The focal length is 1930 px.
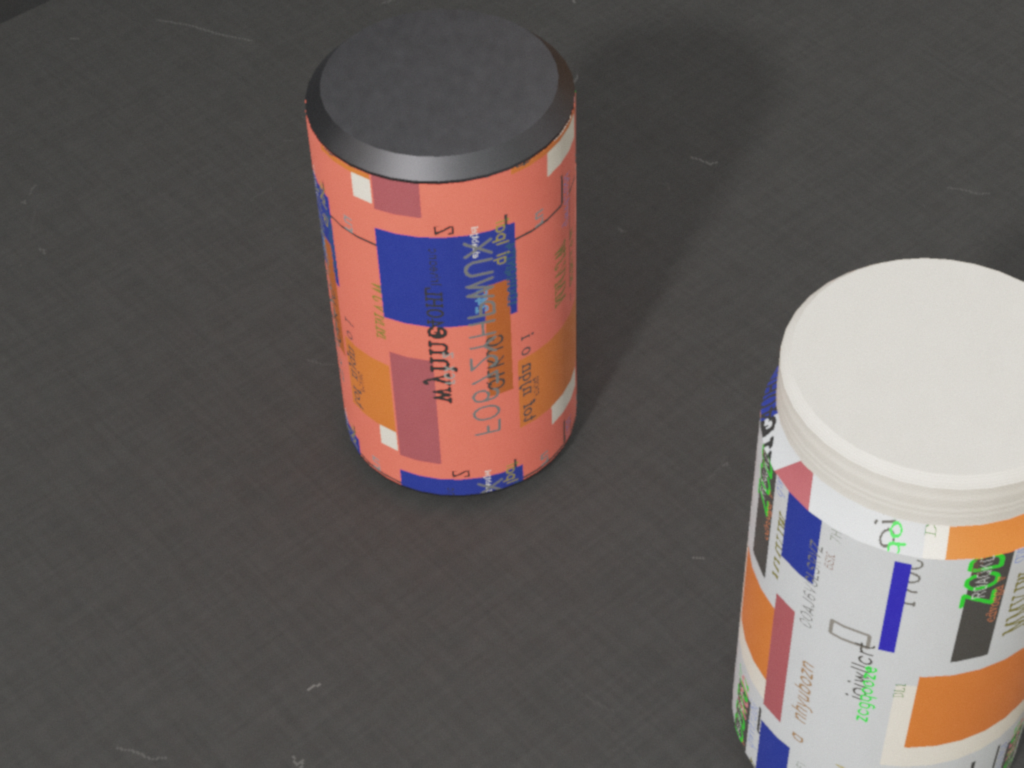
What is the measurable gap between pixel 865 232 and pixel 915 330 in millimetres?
218

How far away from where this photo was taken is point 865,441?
373 mm

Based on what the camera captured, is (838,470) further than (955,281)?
No

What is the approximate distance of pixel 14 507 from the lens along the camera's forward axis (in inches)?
21.18

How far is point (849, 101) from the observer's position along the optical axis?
0.652m

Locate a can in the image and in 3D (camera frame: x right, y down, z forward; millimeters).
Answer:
(450,246), at (-15, -33, 463)

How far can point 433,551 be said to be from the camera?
0.523m

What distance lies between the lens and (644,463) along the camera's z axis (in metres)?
0.543

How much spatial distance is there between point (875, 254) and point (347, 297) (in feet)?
0.621

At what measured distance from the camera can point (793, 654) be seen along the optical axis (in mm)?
422

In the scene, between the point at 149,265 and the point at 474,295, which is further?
the point at 149,265

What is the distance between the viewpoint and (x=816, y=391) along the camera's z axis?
0.383m

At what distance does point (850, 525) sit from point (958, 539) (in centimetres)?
2.1

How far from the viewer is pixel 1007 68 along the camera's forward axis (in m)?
0.662

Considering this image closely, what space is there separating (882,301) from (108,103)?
1.142ft

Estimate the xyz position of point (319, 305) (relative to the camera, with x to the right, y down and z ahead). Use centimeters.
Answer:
(-5.9, -2.4, 59.0)

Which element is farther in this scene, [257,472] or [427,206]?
[257,472]

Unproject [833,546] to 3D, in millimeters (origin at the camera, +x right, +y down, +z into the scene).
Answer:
(65, 33, 388)
